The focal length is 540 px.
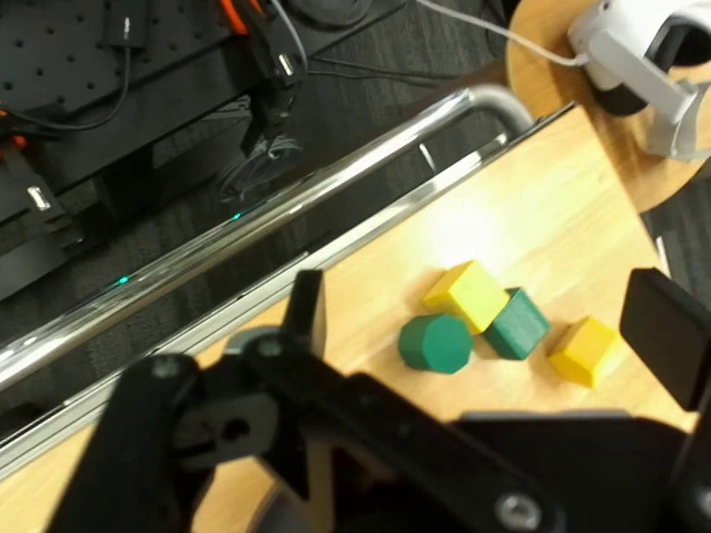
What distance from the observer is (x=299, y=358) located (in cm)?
11.1

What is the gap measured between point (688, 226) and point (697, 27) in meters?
1.278

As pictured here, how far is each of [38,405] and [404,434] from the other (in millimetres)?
1205

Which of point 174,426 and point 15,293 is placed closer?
point 174,426

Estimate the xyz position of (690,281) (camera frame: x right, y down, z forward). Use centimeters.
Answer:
(105.9, 4.8, 165.8)

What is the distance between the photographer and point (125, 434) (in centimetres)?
9.0

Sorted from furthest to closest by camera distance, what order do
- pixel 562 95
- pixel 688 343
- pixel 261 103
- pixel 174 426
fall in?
1. pixel 562 95
2. pixel 261 103
3. pixel 688 343
4. pixel 174 426

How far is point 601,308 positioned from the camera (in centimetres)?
44.0

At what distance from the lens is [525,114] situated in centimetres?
46.6

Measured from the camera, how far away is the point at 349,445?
8.6cm

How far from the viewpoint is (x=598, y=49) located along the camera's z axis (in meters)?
0.569

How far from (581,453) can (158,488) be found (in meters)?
0.064

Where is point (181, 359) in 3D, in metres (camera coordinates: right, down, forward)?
(-0.034, 0.018, 0.108)

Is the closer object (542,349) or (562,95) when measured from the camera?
(542,349)

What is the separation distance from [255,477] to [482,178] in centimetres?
26.3

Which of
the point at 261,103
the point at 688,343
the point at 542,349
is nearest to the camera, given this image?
the point at 688,343

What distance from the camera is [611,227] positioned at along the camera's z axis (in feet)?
1.480

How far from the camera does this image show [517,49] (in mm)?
585

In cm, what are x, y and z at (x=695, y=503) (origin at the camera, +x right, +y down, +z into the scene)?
(4.2, 2.9, 6.5)

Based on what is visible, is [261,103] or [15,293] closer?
[261,103]

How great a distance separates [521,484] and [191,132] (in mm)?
1237

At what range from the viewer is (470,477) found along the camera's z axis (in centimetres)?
7.0

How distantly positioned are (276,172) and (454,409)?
602 mm
